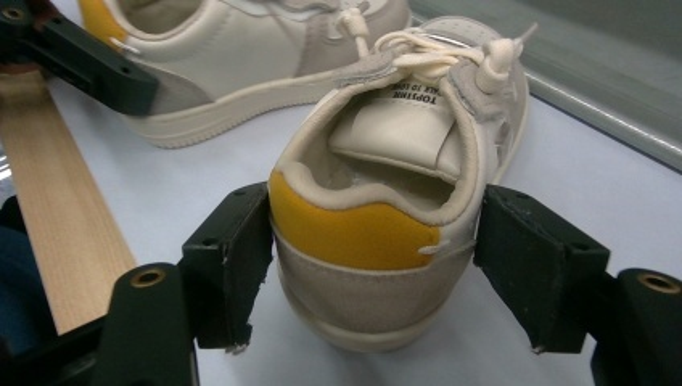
Compare the depth of the point at column 388, row 362 and the point at column 143, row 180. Which is farther? Format: JSON
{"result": "point at column 143, row 180"}

What is the distance between the camera and the point at column 291, row 71 in centimetres? Format: JSON
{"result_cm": 18.0}

Let me know how far beyond the point at column 565, row 222 the point at column 592, row 106 sits along the viewing direction. Answer in centimetres. Format: JSON
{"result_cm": 9.5}

The point at column 592, row 106 to the point at column 116, row 158, how far in centimetres? Format: JSON
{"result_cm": 24.0}

Is the point at column 587, row 119 more than 40 cm from where the picture was taken? Format: JSON
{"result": false}

Along the viewing direction, how far away is the point at column 116, row 158 in centimetres? Format: JSON
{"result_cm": 17.8}

